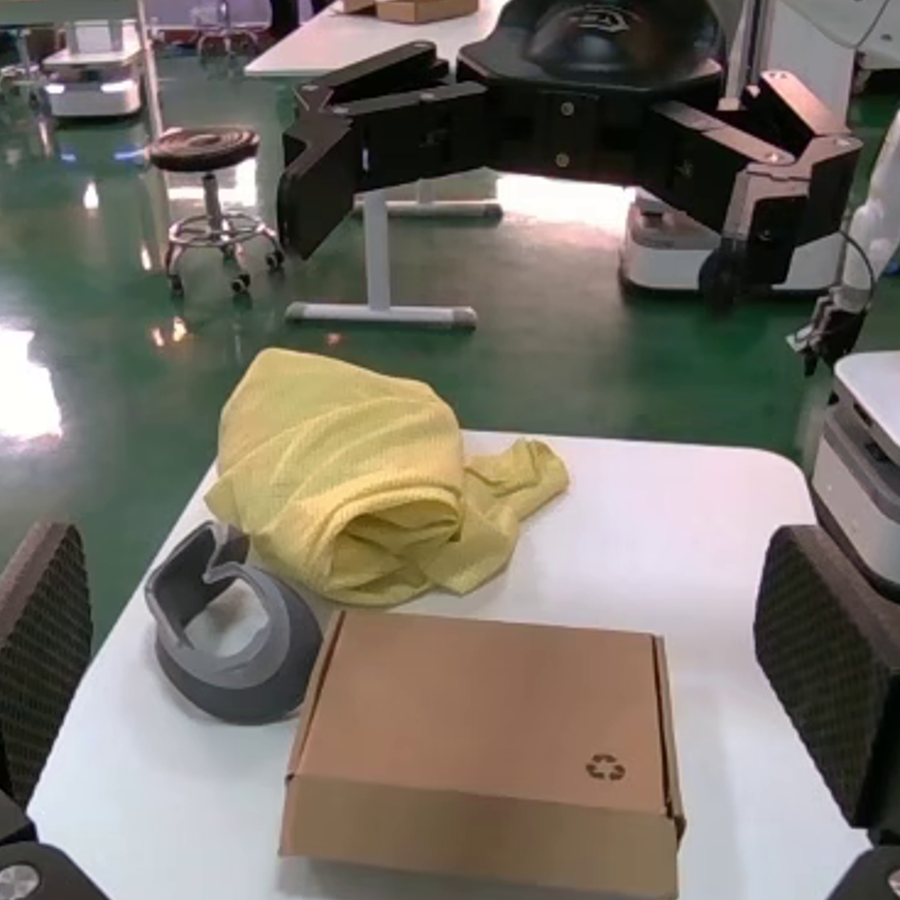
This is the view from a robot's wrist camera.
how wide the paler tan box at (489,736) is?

0.232 meters.

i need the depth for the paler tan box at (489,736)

0.681 meters.

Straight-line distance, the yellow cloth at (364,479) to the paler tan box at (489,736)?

0.321 meters.

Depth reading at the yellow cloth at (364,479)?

0.940 meters.

